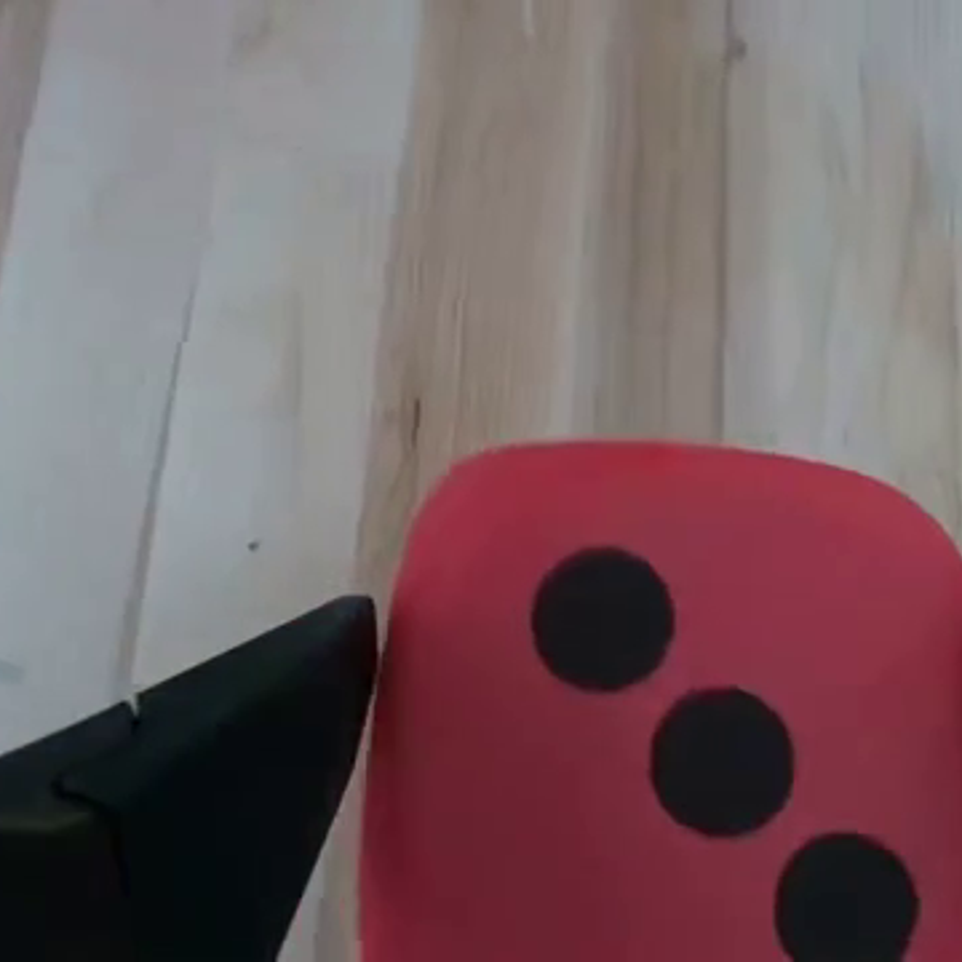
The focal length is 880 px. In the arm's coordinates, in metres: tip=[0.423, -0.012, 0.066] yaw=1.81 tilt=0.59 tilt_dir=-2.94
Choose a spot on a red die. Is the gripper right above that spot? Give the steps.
Red die: pixel (688, 757)
Where the gripper would land: (689, 631)
Offset right in the image ≈ -0.001 m
Offset up in the image ≈ -0.014 m
Image right, in the arm's axes = (cos(yaw), sin(yaw)) = (cos(1.81), sin(1.81)) = (-0.237, 0.972)
Image up, in the arm's axes = (-sin(yaw), cos(yaw)) = (-0.972, -0.237)
Move = offset right × image right + offset up × image up = -0.001 × (-0.237, 0.972) + (-0.014) × (-0.972, -0.237) = (0.014, 0.002) m
Goal = tip + move = (0.423, -0.012) + (0.014, 0.002) = (0.437, -0.010) m
Length of the move = √(0.014² + 0.002²) = 0.014 m
Lined up (within 0.02 m)? 0.014 < 0.02, so yes
